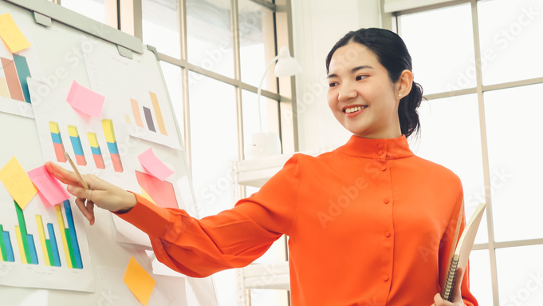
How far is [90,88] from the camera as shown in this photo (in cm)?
184

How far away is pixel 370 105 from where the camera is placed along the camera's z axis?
167 centimetres

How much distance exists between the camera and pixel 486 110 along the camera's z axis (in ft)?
14.4

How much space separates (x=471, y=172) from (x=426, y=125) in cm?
40

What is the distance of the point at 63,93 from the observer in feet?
5.69

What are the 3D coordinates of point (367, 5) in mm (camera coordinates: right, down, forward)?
(572, -882, 4479)

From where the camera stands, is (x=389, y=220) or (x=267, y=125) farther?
(x=267, y=125)

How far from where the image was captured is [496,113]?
172 inches

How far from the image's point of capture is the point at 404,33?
469cm

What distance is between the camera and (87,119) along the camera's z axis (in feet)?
5.82

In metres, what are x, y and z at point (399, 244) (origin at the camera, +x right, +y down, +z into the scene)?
(0.28, 0.20, 1.60)

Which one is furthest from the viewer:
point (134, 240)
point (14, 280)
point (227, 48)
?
point (227, 48)

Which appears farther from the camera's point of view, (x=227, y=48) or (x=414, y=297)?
(x=227, y=48)

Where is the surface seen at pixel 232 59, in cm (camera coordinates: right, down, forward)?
(-22, -51, 412)

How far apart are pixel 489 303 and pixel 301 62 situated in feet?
5.89

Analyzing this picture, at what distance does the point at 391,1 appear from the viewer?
15.2 feet

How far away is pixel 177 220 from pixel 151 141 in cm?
42

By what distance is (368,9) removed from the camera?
177 inches

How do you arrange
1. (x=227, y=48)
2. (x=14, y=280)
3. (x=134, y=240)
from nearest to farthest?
(x=14, y=280), (x=134, y=240), (x=227, y=48)

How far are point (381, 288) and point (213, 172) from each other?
91.2 inches

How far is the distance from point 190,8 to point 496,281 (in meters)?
2.26

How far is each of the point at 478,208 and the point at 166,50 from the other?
2.45 meters

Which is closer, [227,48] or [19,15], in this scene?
[19,15]
